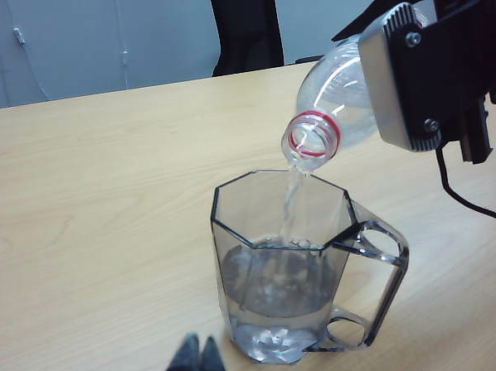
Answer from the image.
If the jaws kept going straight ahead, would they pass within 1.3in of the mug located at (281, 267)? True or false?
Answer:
False
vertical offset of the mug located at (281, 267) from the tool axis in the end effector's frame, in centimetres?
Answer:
Down 4.0cm
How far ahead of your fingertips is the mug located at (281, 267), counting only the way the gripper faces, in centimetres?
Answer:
About 8.3cm
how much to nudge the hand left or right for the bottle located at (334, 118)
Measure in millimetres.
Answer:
Right 65mm
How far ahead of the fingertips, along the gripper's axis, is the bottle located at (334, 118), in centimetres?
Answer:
About 15.3cm
